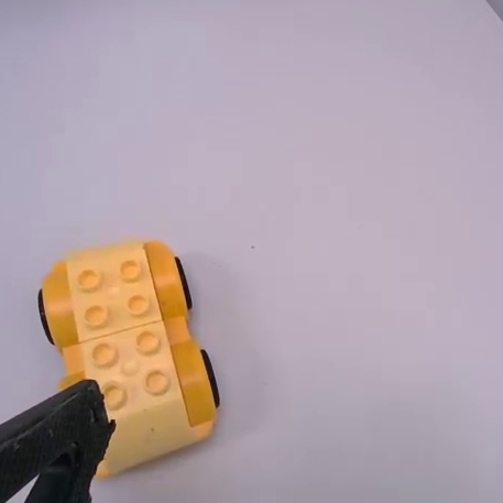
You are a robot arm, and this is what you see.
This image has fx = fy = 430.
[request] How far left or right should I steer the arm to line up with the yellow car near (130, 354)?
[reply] Left: 71 mm
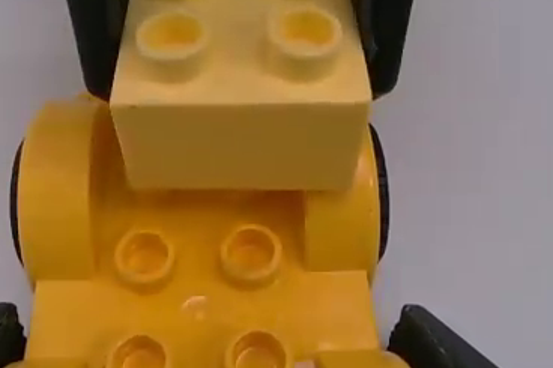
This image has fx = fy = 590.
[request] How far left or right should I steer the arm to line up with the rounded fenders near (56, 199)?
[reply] Left: 22 mm
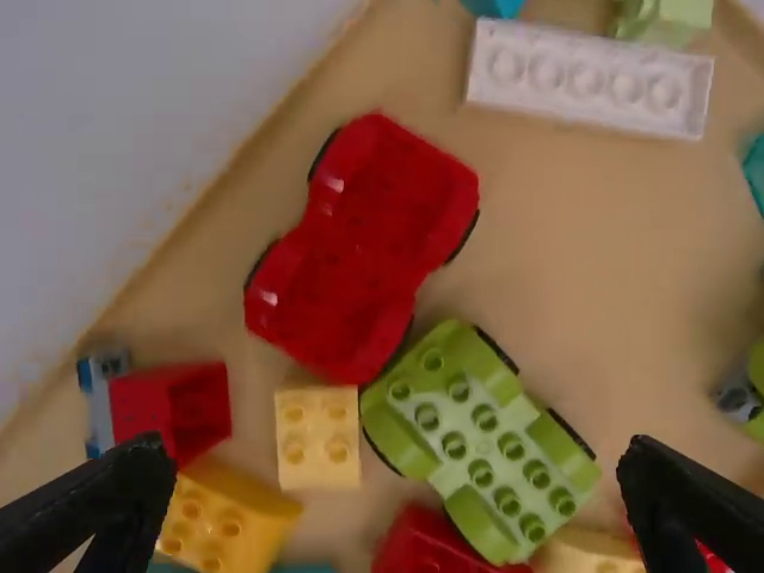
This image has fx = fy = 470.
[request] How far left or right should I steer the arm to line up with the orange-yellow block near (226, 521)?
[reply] Left: 67 mm
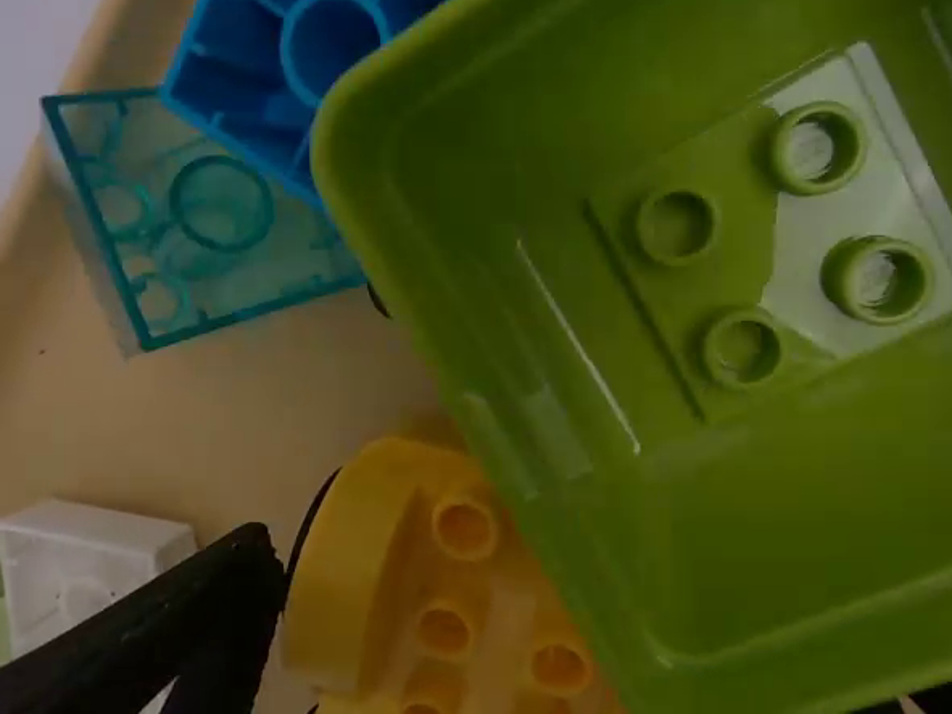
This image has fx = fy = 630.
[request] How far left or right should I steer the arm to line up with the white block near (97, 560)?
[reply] Left: 75 mm
